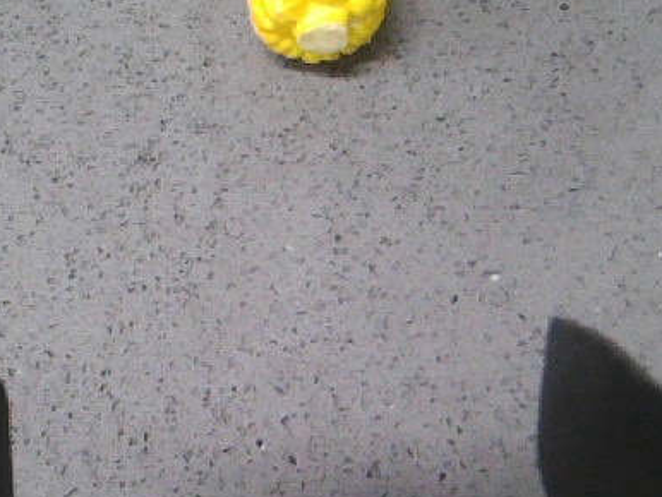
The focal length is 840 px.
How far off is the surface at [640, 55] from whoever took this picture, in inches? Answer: 12.5 inches.
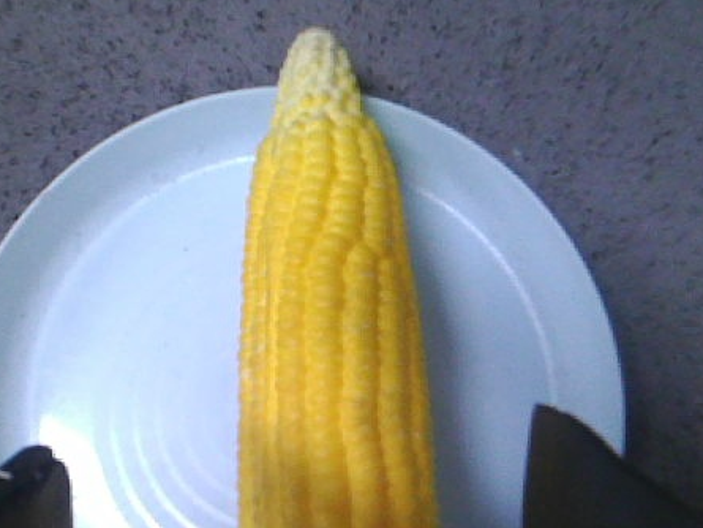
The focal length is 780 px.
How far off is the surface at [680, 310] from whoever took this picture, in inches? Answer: 9.3 inches.
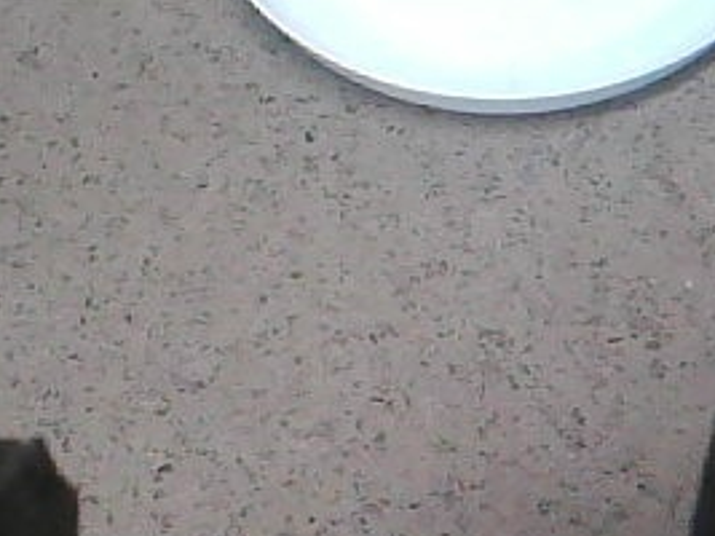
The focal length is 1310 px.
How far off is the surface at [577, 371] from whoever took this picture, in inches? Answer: 13.0 inches.
